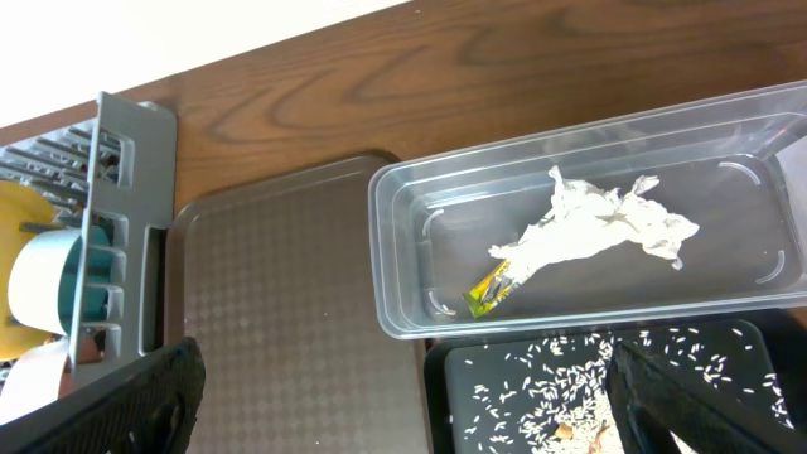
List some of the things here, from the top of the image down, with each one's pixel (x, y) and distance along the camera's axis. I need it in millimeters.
- clear plastic bin: [735, 165]; 333 mm
- gray dish rack: [109, 177]; 456 mm
- crumpled white tissue: [584, 220]; 313 mm
- brown plastic tray: [271, 279]; 449 mm
- white cup: [42, 281]; 385 mm
- yellow green wrapper: [478, 299]; 344 mm
- white cup: [34, 382]; 375 mm
- black speckled tray: [477, 397]; 358 mm

